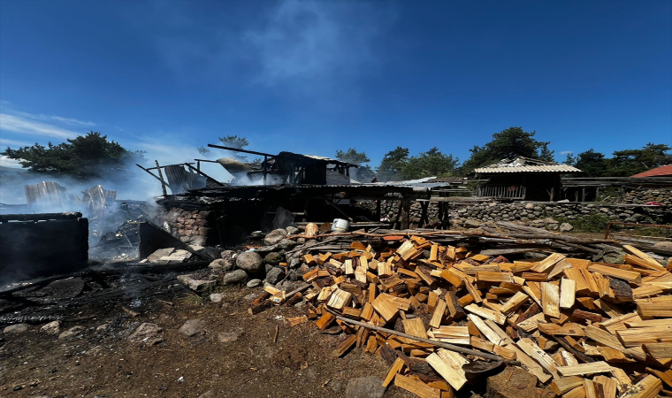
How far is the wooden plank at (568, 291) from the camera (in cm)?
320.9
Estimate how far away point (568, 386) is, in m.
2.688
